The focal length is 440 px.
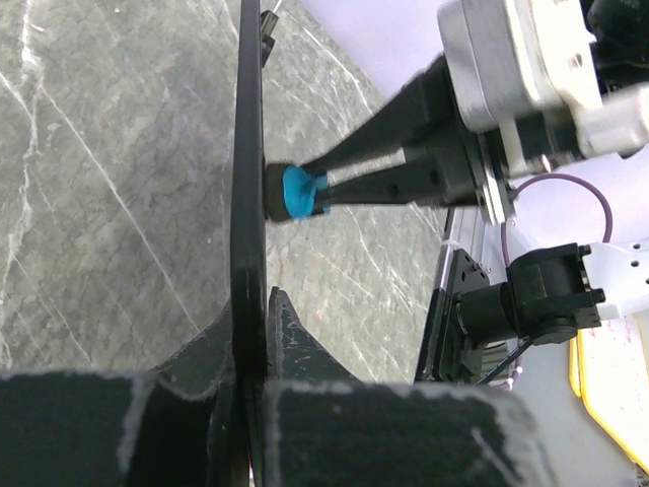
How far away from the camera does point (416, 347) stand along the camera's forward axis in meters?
0.472

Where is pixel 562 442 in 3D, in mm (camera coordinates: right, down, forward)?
(315, 265, 606)

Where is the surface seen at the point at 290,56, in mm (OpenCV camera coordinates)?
(-41, -221, 514)

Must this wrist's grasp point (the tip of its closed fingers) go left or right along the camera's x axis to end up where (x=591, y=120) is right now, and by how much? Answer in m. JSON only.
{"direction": "right", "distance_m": 0.100}

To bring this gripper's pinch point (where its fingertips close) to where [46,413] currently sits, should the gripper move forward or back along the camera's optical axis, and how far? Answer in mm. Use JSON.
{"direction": "back", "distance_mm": 118}

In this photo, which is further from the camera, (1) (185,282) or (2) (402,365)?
(2) (402,365)

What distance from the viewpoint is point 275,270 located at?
37.8cm

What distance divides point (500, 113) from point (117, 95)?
11.81 inches

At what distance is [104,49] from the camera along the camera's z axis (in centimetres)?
34.1

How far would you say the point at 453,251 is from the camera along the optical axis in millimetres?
595

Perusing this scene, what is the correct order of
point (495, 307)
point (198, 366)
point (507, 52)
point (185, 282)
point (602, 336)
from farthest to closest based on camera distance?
1. point (602, 336)
2. point (495, 307)
3. point (185, 282)
4. point (507, 52)
5. point (198, 366)

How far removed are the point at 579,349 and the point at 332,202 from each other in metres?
0.666

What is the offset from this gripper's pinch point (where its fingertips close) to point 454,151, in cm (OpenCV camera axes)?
(7.6, -5.8, 4.8)

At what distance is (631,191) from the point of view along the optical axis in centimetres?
68.8

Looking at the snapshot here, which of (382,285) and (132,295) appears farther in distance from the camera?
(382,285)

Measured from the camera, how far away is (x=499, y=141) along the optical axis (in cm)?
19.4

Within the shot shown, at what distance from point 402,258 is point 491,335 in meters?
0.130

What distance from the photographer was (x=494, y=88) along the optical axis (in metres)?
0.142

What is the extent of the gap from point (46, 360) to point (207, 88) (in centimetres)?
27.6

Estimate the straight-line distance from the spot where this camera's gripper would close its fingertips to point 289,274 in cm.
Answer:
24.0

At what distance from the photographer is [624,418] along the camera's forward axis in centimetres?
75.0

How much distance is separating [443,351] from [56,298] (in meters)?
0.384

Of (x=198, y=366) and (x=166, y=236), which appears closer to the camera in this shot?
(x=198, y=366)

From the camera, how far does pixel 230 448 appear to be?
0.195 feet

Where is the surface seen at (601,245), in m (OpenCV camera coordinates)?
(0.257, 0.001, 0.430)

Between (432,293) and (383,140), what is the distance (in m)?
0.345

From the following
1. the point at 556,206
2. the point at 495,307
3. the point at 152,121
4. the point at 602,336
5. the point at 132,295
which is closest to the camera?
the point at 132,295
